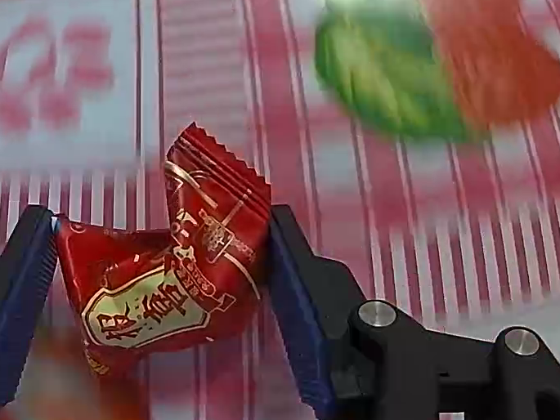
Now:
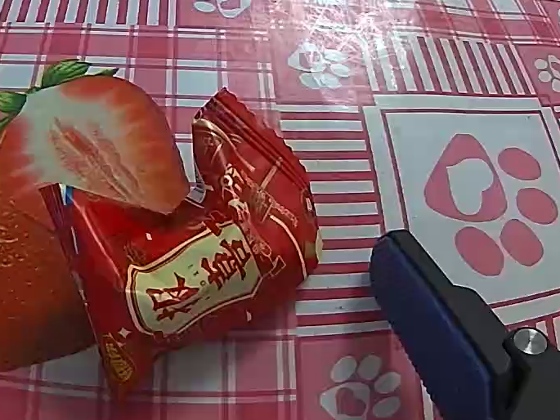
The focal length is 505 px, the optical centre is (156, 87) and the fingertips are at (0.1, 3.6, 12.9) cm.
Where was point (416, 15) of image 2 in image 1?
[453, 189]
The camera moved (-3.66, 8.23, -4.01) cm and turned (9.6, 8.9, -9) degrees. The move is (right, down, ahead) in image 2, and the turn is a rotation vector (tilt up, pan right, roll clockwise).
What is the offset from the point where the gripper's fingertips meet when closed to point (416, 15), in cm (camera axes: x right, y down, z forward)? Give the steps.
In image 1: (453, 189)
Lens distortion: too large to triangulate
Estimated depth ≈ 15.8 cm
Right of the camera ≈ 9.0 cm
Down from the camera ≈ -2.5 cm
From the fingertips = (right, down, depth) - fingertips = (9.0, -2.5, 15.8) - (0.1, 3.6, 12.9) = (8.9, -6.1, 2.9) cm
Between the fingers? no
